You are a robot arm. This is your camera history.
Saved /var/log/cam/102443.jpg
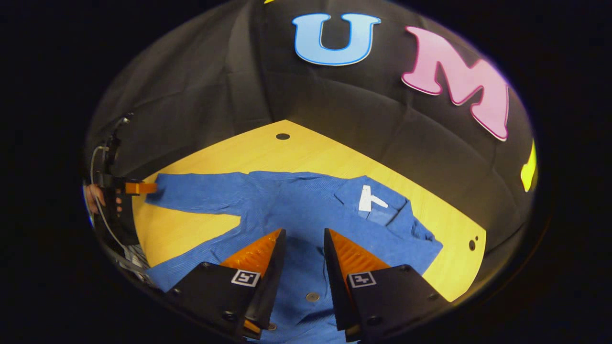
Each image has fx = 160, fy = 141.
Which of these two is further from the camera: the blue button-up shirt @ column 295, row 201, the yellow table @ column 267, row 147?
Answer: the yellow table
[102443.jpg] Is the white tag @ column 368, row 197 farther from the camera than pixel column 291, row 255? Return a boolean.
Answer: true
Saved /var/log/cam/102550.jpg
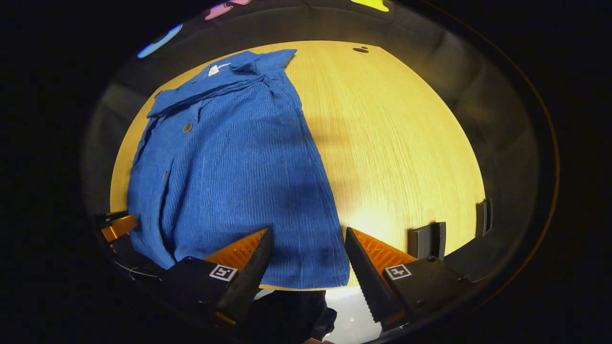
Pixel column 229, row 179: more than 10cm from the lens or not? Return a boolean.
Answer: true
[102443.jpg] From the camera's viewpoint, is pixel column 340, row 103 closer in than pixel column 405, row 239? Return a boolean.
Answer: false
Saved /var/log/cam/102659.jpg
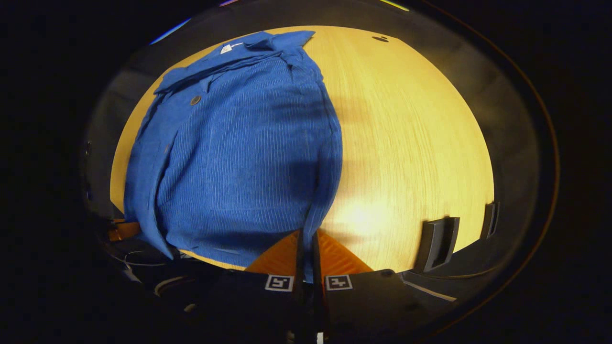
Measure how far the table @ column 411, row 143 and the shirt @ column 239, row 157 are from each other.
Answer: approximately 19.0cm
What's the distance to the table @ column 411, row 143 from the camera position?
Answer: approximately 14.4cm
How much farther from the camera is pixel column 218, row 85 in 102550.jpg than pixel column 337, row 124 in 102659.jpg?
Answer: 5.9cm
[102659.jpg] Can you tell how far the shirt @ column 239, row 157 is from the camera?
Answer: approximately 14.2cm
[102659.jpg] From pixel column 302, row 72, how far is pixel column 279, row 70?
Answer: approximately 3.9cm
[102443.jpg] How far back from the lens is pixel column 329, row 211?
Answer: approximately 33.1cm
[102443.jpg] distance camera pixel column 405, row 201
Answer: approximately 35.2cm
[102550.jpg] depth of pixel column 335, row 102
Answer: approximately 20.5cm
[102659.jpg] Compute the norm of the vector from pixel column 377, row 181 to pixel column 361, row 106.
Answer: approximately 10.2cm
